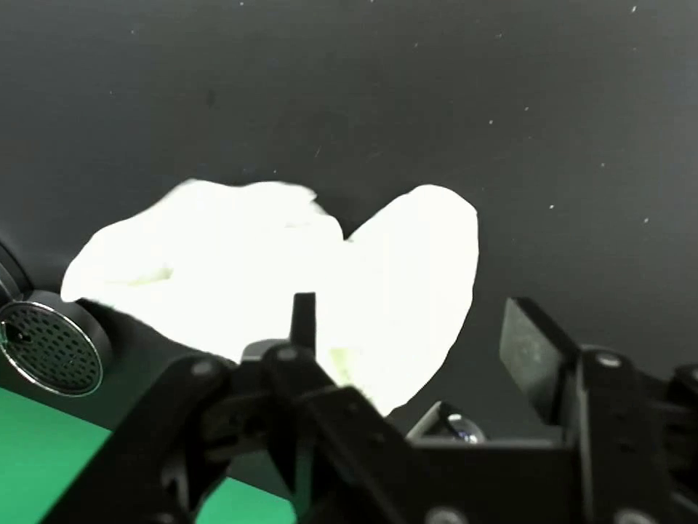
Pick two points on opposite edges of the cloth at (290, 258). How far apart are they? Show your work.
True size ~ 21.2 cm
Edges: (148, 209), (464, 318)
Size in pixels = sqrt((464 - 148)**2 + (318 - 209)**2) = 334 px
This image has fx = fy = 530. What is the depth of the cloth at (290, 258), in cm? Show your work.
Distance from the camera = focal length * true size / size in pixels = 530 * 21.2 / 334 = 33.6 cm
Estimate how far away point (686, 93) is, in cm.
24.0
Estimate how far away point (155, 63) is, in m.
0.295
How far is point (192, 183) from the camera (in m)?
0.331
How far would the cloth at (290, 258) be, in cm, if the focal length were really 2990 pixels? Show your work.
Distance from the camera = focal length * true size / size in pixels = 2990 * 21.2 / 334 = 189.8 cm
